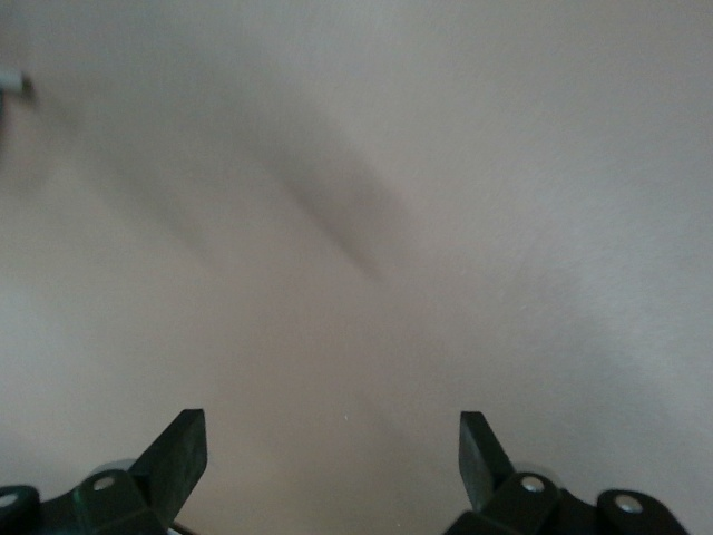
Which is the more faraway one, pixel (217, 506) or pixel (129, 169)? Answer: pixel (217, 506)
